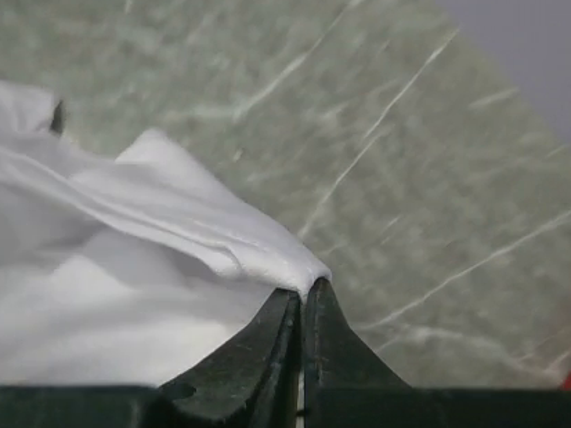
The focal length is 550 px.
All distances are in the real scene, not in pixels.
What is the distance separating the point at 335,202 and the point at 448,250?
0.119 m

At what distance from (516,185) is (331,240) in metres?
0.209

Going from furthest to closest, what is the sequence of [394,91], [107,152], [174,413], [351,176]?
[394,91]
[351,176]
[107,152]
[174,413]

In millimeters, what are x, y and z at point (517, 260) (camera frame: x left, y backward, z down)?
(-229, -520, 46)

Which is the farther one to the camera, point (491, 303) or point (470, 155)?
point (470, 155)

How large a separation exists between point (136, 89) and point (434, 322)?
1.125ft

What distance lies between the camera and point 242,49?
0.531 meters

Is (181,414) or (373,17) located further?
(373,17)

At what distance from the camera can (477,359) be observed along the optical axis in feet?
1.587

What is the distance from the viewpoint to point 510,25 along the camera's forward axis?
1.755ft

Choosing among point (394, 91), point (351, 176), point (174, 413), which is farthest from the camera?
point (394, 91)

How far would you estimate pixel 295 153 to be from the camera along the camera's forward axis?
509mm

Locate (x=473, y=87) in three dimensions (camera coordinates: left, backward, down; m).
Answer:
(-0.200, -0.568, -0.135)

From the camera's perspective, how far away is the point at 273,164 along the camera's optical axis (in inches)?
19.77

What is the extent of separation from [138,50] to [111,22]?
0.121ft

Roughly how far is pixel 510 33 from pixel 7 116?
47.4 centimetres

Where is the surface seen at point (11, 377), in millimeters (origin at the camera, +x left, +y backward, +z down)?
(183, -374, 110)

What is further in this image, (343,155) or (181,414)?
(343,155)

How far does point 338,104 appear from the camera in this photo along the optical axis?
533mm

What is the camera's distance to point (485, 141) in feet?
1.809

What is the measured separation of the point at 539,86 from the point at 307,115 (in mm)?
249

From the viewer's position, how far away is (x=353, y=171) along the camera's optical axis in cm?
51.5

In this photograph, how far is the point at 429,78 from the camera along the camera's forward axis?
56.1cm
